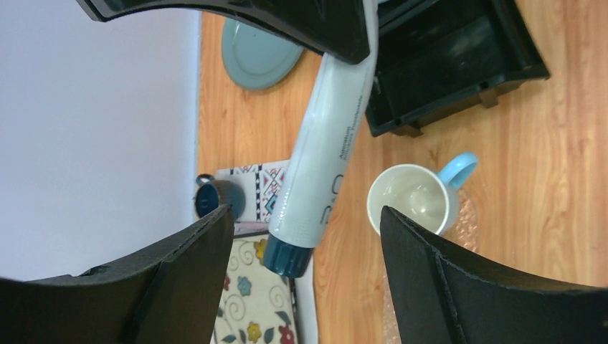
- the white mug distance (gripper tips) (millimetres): 263
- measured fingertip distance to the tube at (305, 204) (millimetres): 9
